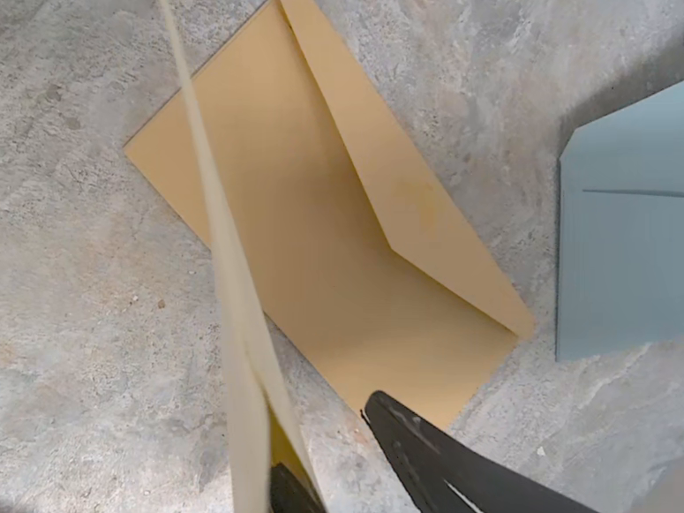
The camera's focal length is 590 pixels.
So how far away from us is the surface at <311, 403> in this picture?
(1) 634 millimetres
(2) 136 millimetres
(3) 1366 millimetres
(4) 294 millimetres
(4) 294 millimetres
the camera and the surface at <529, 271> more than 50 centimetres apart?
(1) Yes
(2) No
(2) No
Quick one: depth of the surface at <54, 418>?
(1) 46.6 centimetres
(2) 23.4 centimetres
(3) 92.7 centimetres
(2) 23.4 centimetres
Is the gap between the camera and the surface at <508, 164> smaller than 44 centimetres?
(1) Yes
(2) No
(1) Yes
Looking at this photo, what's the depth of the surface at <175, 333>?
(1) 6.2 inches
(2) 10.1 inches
(2) 10.1 inches
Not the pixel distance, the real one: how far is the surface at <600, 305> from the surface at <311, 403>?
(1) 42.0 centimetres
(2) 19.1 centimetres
(2) 19.1 centimetres
